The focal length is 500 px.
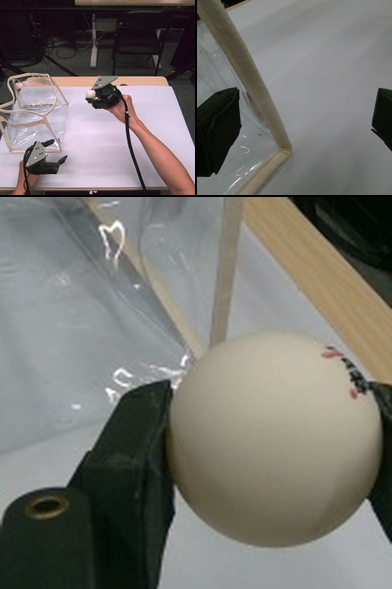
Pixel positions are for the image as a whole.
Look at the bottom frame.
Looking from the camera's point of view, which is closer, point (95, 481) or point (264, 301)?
point (95, 481)

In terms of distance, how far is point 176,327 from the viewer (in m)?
0.365

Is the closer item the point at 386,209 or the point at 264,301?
the point at 264,301

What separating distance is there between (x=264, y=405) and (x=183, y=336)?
0.284m

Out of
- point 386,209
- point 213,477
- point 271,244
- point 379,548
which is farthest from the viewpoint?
point 386,209

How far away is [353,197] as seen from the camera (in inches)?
60.89

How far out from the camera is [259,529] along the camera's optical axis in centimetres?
8.3

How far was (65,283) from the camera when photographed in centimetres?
37.5

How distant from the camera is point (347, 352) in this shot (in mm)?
395

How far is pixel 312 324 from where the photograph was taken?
0.401 m

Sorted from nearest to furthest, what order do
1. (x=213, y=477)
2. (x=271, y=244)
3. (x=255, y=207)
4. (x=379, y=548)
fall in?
(x=213, y=477) < (x=379, y=548) < (x=271, y=244) < (x=255, y=207)

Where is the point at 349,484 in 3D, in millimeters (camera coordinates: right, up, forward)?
(25, -15, 81)

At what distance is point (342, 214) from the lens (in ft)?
5.262

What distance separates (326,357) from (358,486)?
0.022 meters

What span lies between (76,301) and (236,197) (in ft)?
0.516

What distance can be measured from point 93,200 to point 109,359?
0.167 meters

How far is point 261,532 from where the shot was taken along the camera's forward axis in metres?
0.084

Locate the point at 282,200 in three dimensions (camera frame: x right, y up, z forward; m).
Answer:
(0.094, 0.209, 0.537)

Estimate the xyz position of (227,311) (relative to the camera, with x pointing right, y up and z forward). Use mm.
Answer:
(19, 49, 302)

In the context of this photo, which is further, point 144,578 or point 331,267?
point 331,267

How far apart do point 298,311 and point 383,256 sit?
1.293 meters

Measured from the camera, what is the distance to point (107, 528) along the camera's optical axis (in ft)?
0.241

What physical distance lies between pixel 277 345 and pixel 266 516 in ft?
0.096
